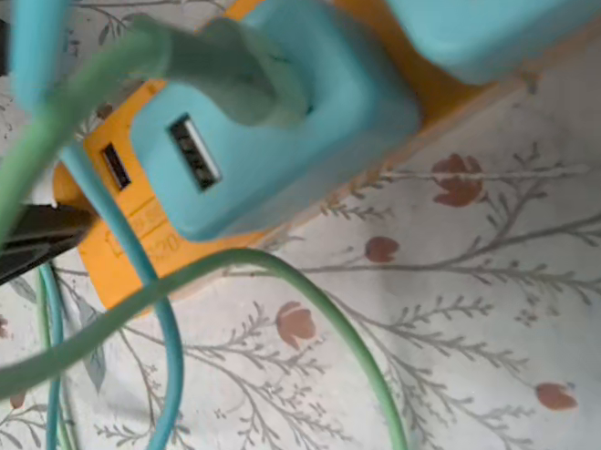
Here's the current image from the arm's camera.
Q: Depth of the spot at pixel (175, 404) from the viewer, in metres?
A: Looks like 0.183 m.
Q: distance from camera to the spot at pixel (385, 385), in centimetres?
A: 17.7 cm, roughly.
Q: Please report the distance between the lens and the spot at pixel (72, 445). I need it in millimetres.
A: The spot at pixel (72, 445) sits about 219 mm away.
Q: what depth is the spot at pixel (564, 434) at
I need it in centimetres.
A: It's roughly 16.5 cm from the lens.
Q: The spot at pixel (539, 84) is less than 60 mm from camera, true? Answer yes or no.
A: No.
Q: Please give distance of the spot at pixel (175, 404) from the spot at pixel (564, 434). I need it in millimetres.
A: Somewhere around 97 mm.
